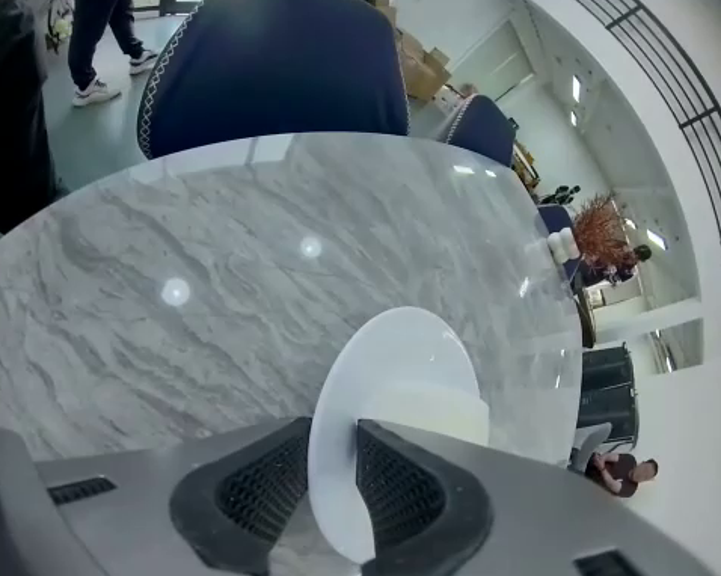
**Please report the distance between the lens and the spot at pixel [217, 418].
A) 15.9 centimetres
B) 32.4 centimetres
C) 7.8 centimetres
D) 3.9 centimetres**
C

**Please report the distance between the lens and the spot at pixel [269, 407].
A) 9.2 centimetres
B) 16.5 centimetres**
A

**Please report the distance between the lens and the spot at pixel [190, 242].
A) 2.5 centimetres
B) 9.6 centimetres
C) 1.2 centimetres
D) 4.9 centimetres**
B

